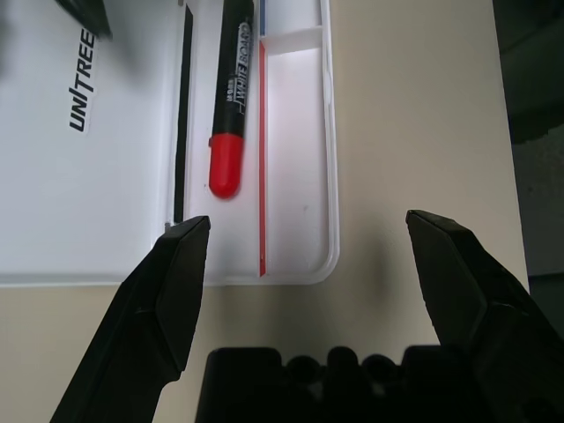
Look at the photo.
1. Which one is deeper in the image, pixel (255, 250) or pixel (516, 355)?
Pixel (255, 250), it's more distant.
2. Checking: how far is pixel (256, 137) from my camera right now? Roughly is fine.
8 in from the camera.
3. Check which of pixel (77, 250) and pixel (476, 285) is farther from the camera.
Pixel (77, 250) is farther.
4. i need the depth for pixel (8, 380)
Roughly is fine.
It's 8 in away.
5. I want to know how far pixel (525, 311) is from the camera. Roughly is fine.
Its depth is about 3 in.
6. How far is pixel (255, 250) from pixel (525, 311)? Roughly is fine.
Around 5 in, point to point.
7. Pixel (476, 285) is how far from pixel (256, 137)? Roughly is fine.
6 in or so.
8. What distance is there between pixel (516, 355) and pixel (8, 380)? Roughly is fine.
About 10 in, straight-line.
